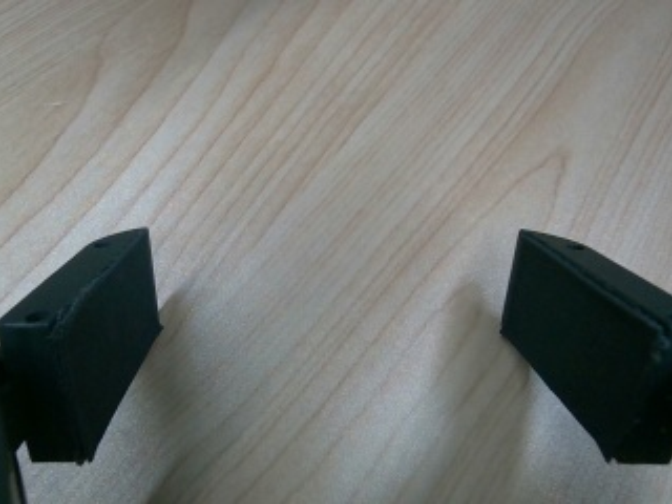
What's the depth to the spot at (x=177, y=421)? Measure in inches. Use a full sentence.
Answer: In this image, the depth of the spot at (x=177, y=421) is roughly 3.5 in.
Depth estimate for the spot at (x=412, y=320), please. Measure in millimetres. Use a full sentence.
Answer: In camera coordinates, the spot at (x=412, y=320) has a depth of 104 mm.
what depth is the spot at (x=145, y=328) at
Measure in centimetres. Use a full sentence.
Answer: The distance from the camera to the spot at (x=145, y=328) is 8.5 cm.
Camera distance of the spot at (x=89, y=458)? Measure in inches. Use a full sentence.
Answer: The spot at (x=89, y=458) is at a depth of 2.5 in.
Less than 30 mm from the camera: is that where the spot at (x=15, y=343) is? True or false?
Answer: False
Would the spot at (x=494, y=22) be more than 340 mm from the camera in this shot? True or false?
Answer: False
